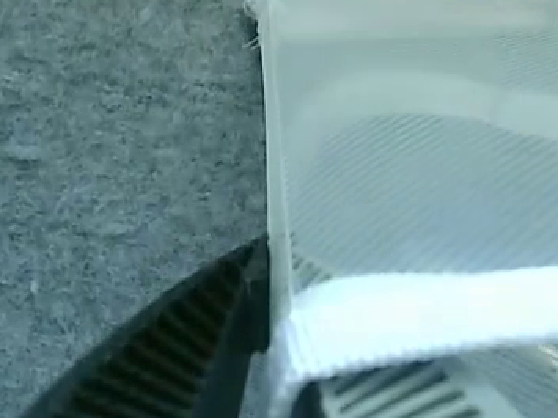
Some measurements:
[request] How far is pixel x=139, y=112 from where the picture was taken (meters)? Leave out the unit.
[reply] 0.282
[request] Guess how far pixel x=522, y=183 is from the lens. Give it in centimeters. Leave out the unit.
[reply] 25.5
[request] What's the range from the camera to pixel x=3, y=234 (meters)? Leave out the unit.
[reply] 0.281
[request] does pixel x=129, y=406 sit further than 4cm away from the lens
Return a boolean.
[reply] True
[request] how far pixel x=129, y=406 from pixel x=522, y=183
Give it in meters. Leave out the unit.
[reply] 0.196
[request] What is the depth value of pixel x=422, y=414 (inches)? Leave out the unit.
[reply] 3.6
